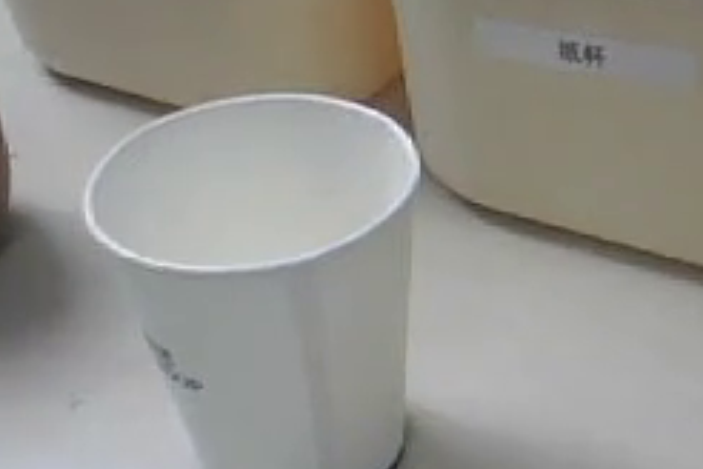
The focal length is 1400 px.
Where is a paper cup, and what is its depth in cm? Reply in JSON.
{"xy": [250, 218], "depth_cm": 35.4}
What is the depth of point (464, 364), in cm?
38.9
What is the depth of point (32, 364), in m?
0.40
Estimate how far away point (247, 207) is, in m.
0.35
